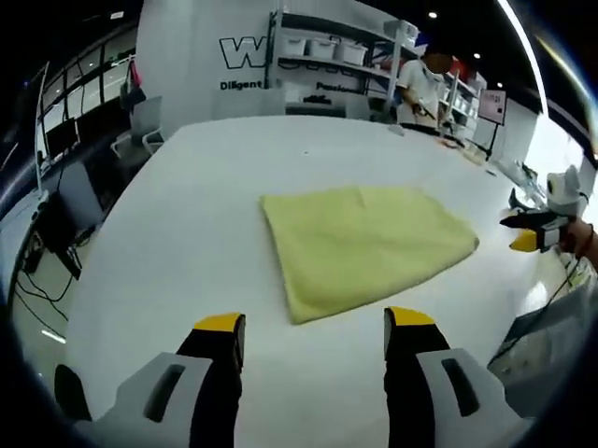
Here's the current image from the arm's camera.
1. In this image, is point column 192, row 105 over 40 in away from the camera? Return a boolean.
true
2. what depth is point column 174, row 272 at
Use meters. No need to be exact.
Close to 0.20 m.
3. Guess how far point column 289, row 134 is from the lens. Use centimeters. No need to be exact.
Its depth is about 65 cm.
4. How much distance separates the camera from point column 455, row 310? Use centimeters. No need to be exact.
Close to 18 cm.
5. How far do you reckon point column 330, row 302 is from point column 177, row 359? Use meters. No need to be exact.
Looks like 0.17 m.
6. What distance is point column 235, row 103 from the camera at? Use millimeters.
Roughly 959 mm from the viewpoint.
